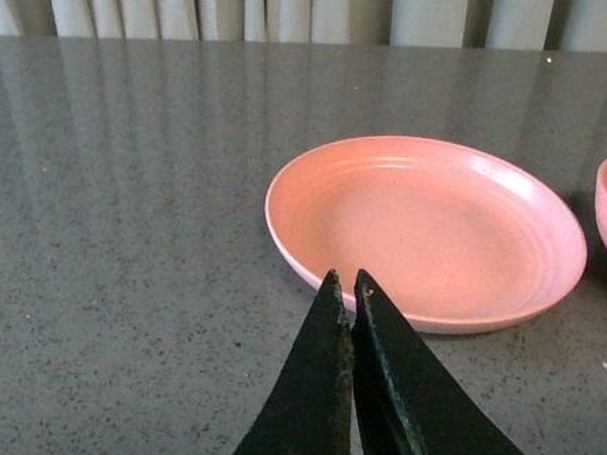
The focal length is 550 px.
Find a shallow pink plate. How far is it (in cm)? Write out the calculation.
Pixel: (472, 244)
Edges: (270, 188), (578, 278)
Span in the image = sqrt((578 - 270)^2 + (278 - 188)^2) = 321 px
True span ≈ 18.4 cm
Depth = focal length * true span / span in the image = 550 * 18.4 / 321 = 31.5 cm
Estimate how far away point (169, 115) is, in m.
0.52
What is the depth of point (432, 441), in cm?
6.1
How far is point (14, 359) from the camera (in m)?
0.27
